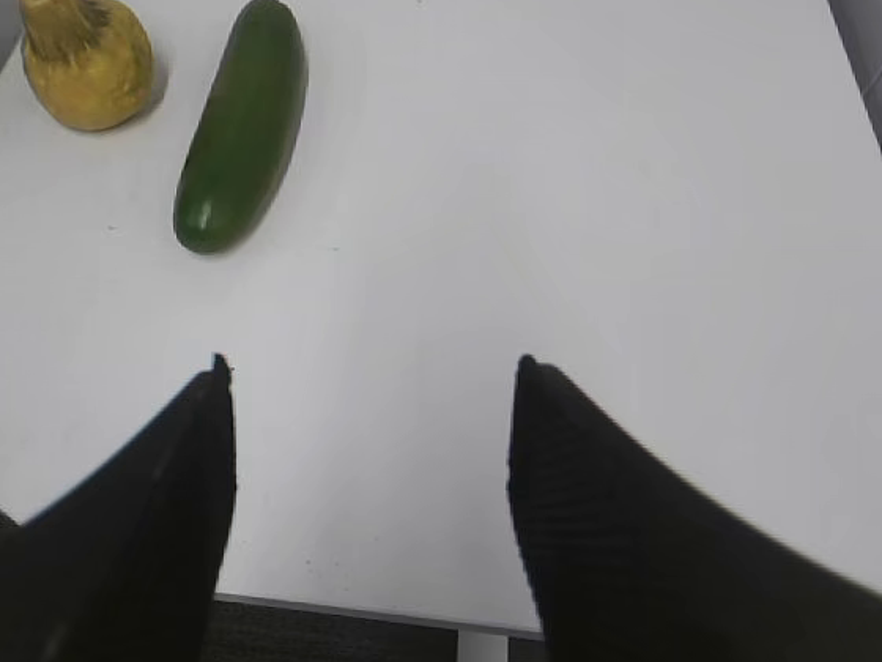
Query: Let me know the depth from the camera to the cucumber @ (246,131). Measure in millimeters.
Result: I'd say 397 millimeters.
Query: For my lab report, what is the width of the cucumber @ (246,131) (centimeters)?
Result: The cucumber @ (246,131): about 5.2 centimeters.
